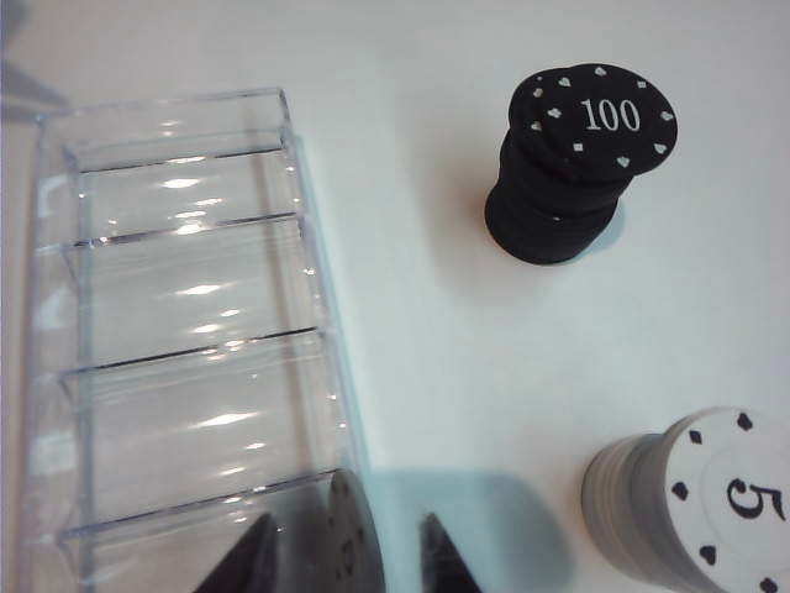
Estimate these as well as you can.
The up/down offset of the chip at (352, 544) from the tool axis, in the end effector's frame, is 3 cm down.
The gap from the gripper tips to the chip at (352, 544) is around 3 cm.
